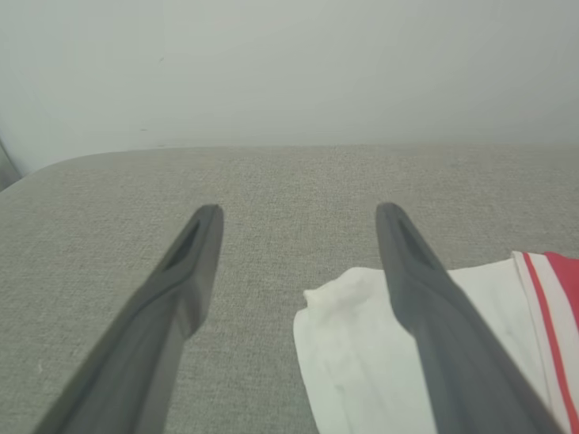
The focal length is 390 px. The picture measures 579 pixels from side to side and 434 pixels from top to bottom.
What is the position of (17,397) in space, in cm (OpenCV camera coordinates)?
(-13.3, 8.9, 19.9)

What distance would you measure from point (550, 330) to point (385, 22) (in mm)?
432

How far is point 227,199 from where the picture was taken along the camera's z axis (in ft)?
1.041

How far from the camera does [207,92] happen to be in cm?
58.5

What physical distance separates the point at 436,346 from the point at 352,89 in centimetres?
52.4

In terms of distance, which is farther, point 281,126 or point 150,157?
point 281,126

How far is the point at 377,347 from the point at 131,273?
0.528ft

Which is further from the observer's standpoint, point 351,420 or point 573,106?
point 573,106

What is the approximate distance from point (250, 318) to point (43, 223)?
215mm

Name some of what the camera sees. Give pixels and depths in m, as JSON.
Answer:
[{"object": "pale wall", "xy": [364, 35], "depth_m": 0.498}]

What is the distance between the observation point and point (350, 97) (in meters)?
0.553

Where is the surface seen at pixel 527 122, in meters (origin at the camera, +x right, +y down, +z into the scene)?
(0.346, -0.137, 0.531)

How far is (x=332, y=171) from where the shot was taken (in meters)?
0.348

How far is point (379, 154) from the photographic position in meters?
0.369

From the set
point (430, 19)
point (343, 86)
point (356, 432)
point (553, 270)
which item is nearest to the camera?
point (356, 432)

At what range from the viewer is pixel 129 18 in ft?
1.756

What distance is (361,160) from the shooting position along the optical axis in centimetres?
36.0

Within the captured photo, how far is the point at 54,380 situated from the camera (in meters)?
0.205
